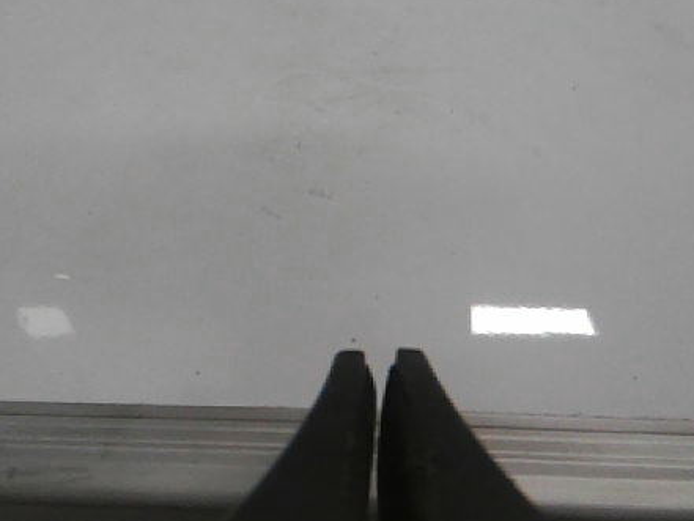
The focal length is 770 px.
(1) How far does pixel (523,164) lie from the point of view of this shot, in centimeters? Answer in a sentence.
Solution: The distance from the camera to pixel (523,164) is 17.1 centimeters.
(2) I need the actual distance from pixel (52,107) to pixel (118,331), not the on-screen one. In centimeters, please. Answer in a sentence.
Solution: Pixel (52,107) and pixel (118,331) sit about 5.4 centimeters from each other.
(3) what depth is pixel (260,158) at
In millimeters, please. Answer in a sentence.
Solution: The depth of pixel (260,158) is 176 millimeters.
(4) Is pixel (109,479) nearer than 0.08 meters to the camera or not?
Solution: nope
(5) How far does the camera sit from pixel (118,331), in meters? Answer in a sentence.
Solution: Looking through the camera, pixel (118,331) is about 0.180 meters away.
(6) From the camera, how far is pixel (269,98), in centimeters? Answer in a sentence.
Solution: Relative to the camera, pixel (269,98) sits at a depth of 17.6 centimeters.
